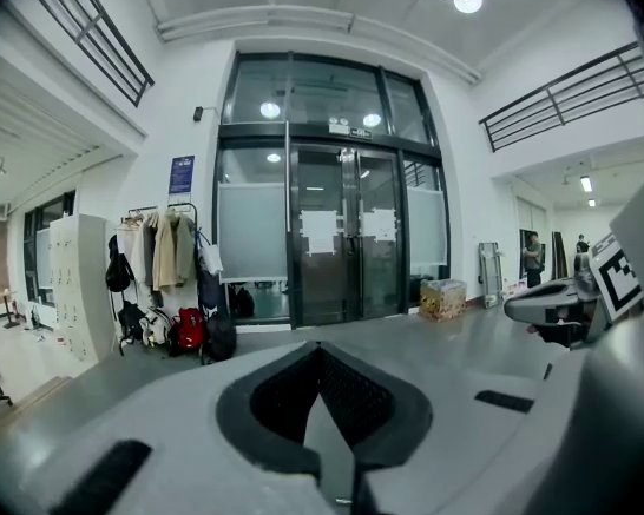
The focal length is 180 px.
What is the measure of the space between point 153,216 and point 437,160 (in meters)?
4.174

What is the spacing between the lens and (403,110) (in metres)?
2.599

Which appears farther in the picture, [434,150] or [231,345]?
[434,150]

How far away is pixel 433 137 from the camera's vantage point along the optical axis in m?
2.657

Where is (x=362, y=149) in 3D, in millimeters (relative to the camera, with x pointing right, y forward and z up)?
(609, 2366, 1605)

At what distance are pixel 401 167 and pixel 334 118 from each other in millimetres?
1284

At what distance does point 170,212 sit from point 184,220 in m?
0.199

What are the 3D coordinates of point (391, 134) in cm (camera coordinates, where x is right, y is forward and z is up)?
(112.9, 245.3, 198.5)

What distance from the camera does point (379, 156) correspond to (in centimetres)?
242.6

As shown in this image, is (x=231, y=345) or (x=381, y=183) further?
(x=381, y=183)

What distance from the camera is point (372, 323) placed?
7.664ft

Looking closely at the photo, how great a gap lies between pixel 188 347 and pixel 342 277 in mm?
1949

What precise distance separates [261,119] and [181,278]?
2.327 m

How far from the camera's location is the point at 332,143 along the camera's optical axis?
2273 millimetres

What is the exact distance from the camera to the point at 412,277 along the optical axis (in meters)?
2.669

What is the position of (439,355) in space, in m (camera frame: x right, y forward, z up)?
(1.144, 1.438, -0.954)

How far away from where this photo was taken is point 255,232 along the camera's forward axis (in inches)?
84.89

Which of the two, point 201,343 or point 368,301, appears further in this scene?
point 368,301

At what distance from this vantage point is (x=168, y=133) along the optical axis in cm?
151.0

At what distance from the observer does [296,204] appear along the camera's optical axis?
221.4 centimetres

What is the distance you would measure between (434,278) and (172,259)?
3579 millimetres
